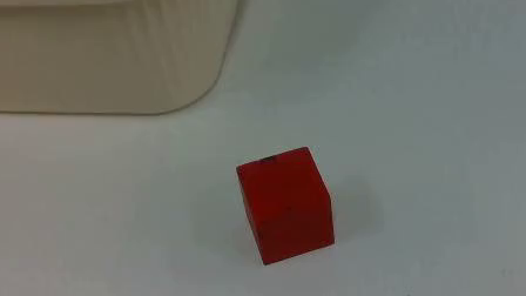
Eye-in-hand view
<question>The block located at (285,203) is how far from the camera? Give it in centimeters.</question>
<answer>The depth is 41.6 centimeters.</answer>
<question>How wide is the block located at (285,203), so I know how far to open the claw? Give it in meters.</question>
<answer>Something like 0.050 meters.</answer>
